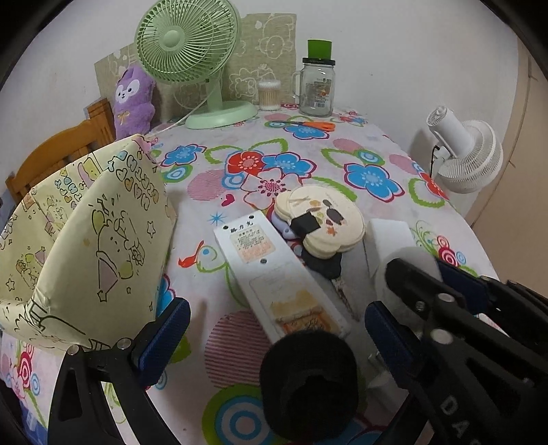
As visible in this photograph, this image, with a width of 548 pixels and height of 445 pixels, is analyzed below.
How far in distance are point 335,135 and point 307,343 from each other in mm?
352

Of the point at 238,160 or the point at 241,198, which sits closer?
the point at 241,198

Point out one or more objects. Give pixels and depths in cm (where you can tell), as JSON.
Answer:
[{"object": "black cylinder", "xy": [308, 380], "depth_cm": 8.4}, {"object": "yellow bag", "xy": [92, 246]}]

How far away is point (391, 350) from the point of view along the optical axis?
0.233 feet

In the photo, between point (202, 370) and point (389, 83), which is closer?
point (202, 370)

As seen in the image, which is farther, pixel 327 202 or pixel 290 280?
pixel 327 202

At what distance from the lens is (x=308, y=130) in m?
0.346

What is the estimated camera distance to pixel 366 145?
1.022 ft

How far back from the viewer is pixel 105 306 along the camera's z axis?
7.4 centimetres

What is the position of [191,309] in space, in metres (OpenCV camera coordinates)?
(-0.061, 0.051, 0.138)

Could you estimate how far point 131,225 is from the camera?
112 mm

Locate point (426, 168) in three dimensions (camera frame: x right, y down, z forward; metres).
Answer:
(0.619, -0.293, 0.671)

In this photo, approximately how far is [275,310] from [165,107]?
2.068 ft

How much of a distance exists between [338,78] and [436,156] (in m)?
0.374

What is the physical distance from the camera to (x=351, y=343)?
12.1cm

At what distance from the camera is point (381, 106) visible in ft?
1.652

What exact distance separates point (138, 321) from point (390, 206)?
0.252 meters

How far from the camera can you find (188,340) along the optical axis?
0.123 m
